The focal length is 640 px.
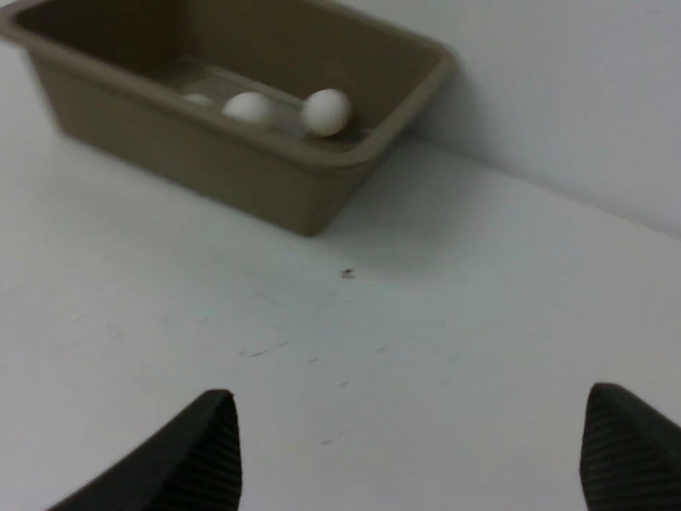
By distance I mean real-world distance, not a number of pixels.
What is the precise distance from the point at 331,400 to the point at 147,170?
0.250 m

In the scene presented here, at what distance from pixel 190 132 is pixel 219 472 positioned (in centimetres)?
37.8

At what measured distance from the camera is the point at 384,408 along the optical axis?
383mm

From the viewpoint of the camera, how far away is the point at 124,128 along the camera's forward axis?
48.7cm

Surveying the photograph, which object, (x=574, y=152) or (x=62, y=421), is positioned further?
(x=574, y=152)

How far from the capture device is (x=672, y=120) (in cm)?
51.6

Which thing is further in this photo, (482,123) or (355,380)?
(482,123)

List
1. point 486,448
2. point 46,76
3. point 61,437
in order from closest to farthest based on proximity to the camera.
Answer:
point 61,437
point 486,448
point 46,76

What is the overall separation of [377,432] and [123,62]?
421 millimetres

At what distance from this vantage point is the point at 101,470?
13.11 inches

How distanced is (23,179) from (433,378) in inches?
13.04

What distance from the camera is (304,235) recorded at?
1.599ft

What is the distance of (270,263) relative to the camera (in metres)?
0.464

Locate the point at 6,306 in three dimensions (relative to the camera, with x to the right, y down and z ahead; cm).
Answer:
(-19.9, 3.1, 40.4)

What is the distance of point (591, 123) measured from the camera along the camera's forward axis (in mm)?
547

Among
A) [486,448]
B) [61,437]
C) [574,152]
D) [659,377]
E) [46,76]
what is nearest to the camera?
[61,437]

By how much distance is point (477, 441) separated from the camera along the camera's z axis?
373 mm

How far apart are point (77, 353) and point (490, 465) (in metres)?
0.246

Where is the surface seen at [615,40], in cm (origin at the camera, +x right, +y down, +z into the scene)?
(21.9, -17.2, 50.2)

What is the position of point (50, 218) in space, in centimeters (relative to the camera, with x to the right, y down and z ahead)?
(-20.0, -2.5, 46.6)

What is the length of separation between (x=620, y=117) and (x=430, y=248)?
0.203 metres

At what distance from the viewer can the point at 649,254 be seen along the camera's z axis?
53.8 centimetres

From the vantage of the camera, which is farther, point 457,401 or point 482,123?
point 482,123
